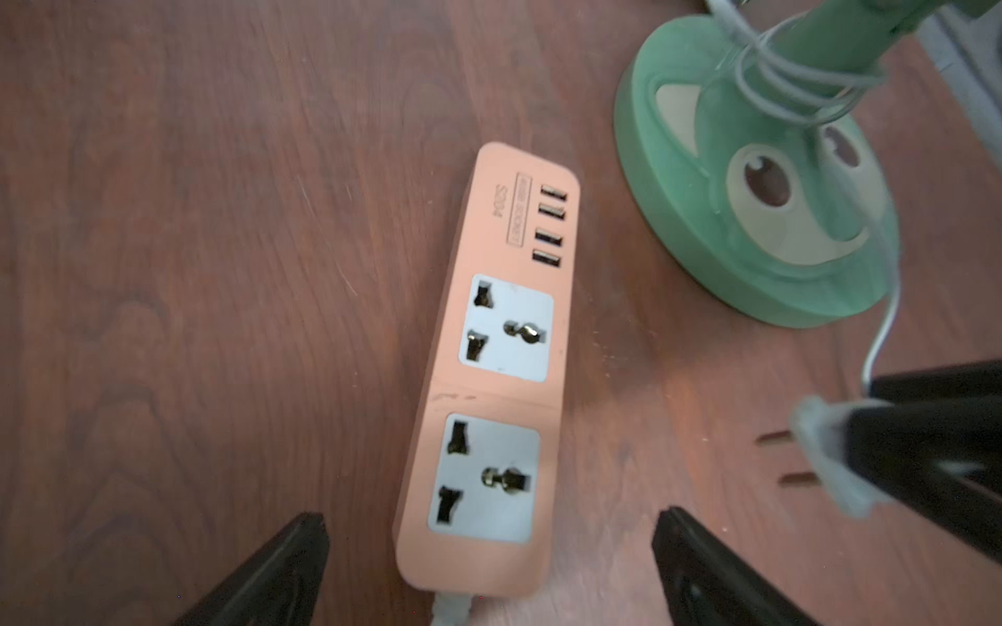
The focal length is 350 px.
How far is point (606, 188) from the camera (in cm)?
19.8
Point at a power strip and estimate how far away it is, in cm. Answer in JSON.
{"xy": [475, 507], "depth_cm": 10.8}
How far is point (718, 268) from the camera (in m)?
0.183
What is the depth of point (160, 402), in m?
0.117
